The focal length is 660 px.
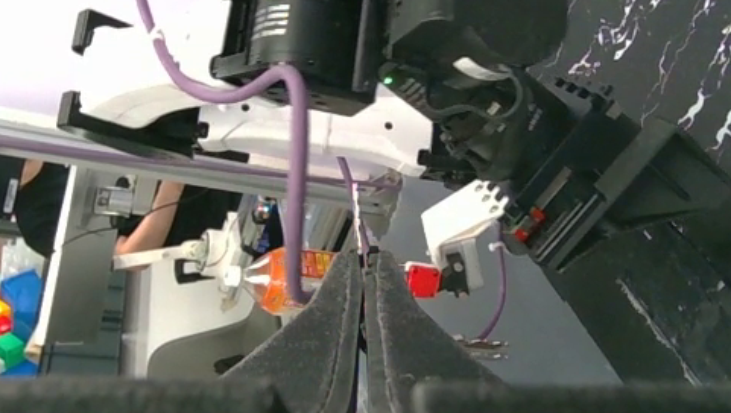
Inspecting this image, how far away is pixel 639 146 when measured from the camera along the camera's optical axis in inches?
13.40

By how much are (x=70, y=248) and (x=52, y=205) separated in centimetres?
39.9

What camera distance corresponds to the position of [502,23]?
28.2cm

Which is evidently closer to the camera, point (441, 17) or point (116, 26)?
point (441, 17)

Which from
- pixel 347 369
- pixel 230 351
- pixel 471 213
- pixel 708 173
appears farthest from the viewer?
pixel 230 351

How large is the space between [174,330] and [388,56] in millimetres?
2700

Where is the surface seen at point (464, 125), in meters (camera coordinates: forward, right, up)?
(0.369, 0.056, 0.046)

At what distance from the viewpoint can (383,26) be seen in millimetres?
331

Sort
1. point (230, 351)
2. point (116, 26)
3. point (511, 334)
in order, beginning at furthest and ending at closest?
point (230, 351) > point (511, 334) > point (116, 26)

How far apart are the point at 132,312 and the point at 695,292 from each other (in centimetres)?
270.4

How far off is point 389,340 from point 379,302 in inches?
0.67

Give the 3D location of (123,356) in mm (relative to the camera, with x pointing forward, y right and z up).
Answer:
(2668, -965, -596)

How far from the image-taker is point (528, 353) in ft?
2.072

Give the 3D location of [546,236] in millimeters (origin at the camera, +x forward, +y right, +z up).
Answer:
(357, 98, -16)

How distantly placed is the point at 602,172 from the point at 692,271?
16.5 centimetres

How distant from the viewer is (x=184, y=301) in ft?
9.664

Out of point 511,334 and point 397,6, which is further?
point 511,334

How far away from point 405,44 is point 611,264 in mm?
327

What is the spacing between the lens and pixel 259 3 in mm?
342

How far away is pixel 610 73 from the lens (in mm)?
581

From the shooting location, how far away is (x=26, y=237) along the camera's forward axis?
1.528m

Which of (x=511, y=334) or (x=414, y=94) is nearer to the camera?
(x=414, y=94)

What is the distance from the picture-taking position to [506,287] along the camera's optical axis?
0.676 metres
